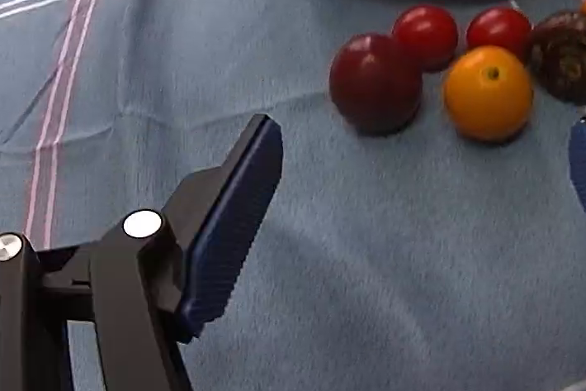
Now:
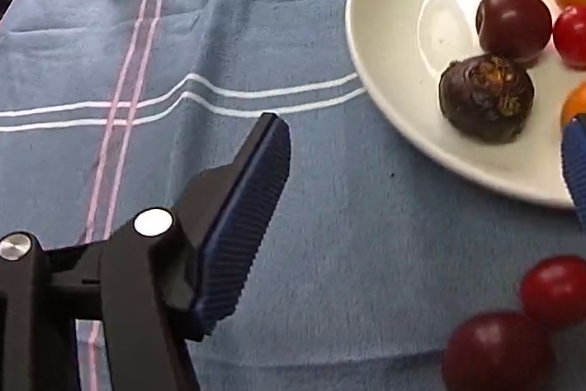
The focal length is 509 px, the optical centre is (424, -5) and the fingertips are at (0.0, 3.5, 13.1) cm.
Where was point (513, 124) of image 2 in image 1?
out of view
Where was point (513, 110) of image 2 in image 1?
out of view
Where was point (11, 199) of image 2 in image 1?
out of view
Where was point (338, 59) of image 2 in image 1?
out of view
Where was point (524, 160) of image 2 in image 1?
out of view
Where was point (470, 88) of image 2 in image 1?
out of view
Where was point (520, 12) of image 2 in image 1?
out of view
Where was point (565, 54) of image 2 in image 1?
out of view
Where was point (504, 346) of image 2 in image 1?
[376, 56]
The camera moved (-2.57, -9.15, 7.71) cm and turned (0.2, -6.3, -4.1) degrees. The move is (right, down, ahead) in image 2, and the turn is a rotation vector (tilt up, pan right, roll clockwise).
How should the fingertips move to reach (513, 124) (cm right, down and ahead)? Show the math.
In image 1: out of view, so can't triangulate
Estimated depth ≈ 21.3 cm
Right of the camera ≈ 3.9 cm
Down from the camera ≈ 5.6 cm
Offset = (right, down, depth) - fingertips = (3.9, 5.6, 21.3) - (0.0, 3.5, 13.1) = (3.9, 2.1, 8.2) cm
Between the fingers? no
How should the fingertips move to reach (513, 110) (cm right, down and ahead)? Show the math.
In image 1: out of view, so can't triangulate
Estimated depth ≈ 21.3 cm
Right of the camera ≈ 3.9 cm
Down from the camera ≈ 4.9 cm
Offset = (right, down, depth) - fingertips = (3.9, 4.9, 21.3) - (0.0, 3.5, 13.1) = (3.9, 1.4, 8.2) cm
Between the fingers? no
